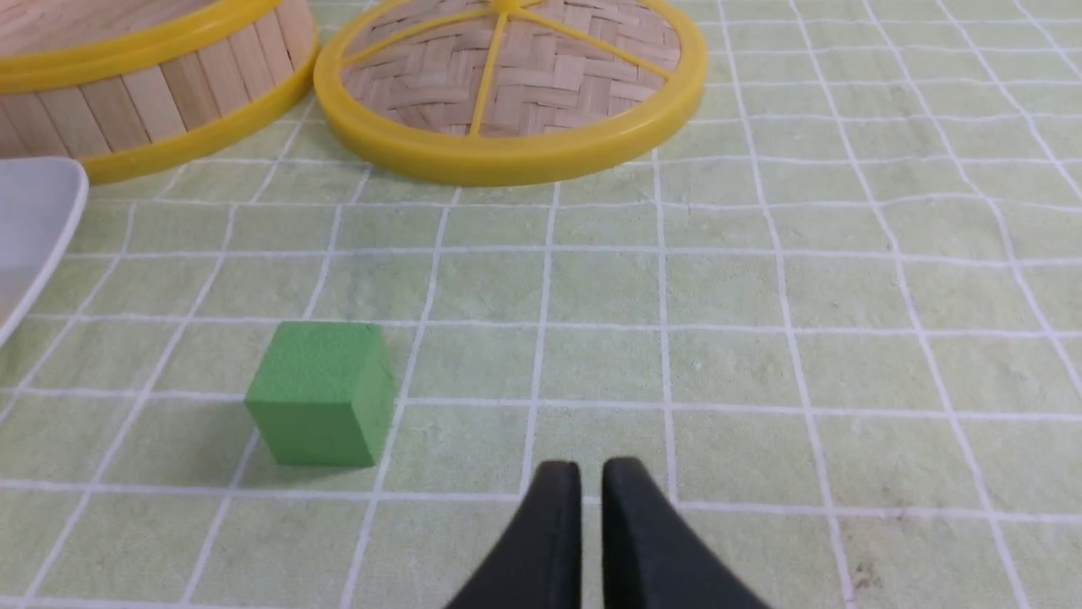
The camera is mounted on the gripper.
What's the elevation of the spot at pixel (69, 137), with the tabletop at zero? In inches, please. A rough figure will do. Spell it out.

one inch

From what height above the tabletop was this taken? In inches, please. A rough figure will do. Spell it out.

eight inches

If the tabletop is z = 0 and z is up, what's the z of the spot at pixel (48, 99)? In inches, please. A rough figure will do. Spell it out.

two inches

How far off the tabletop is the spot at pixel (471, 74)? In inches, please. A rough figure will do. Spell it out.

one inch

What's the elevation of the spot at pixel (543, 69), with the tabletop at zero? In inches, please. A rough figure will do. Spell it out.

one inch

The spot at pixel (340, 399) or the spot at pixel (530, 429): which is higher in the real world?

the spot at pixel (340, 399)

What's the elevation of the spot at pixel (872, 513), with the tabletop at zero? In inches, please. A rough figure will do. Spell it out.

zero inches

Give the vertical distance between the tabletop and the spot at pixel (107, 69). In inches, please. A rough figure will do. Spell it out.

two inches

